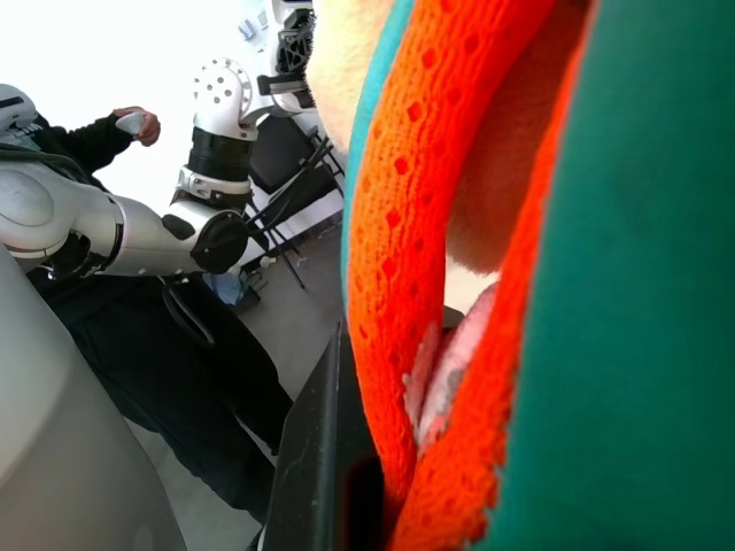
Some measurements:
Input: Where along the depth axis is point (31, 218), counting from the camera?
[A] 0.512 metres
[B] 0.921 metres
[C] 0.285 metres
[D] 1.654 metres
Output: [C] 0.285 metres
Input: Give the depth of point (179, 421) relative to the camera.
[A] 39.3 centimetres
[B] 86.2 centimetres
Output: [B] 86.2 centimetres
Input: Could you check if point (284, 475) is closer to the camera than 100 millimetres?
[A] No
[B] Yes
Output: [B] Yes
